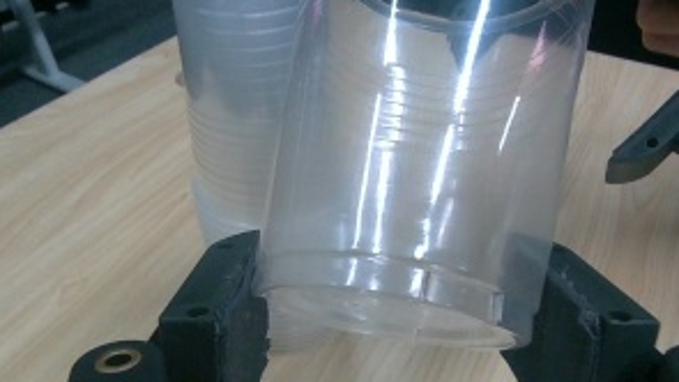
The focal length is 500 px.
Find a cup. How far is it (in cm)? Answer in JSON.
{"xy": [415, 203], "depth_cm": 7.5}
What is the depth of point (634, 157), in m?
0.15
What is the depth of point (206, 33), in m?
0.16
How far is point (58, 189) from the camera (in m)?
0.36
